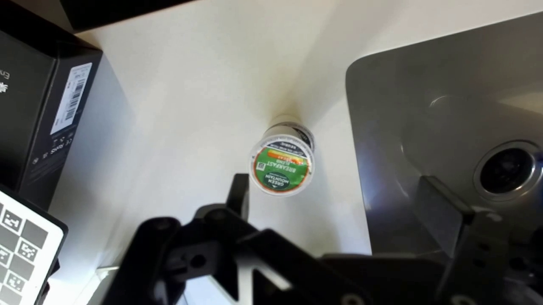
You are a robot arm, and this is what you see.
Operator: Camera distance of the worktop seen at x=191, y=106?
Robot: about 302 mm
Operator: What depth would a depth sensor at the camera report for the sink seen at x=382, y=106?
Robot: about 301 mm
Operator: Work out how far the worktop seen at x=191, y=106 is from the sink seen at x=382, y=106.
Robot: about 185 mm
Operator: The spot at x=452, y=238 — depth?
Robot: about 128 mm
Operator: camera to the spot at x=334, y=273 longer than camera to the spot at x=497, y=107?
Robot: no
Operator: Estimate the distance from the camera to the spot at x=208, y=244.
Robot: about 112 mm
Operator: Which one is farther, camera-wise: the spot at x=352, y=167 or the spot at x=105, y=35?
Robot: the spot at x=352, y=167
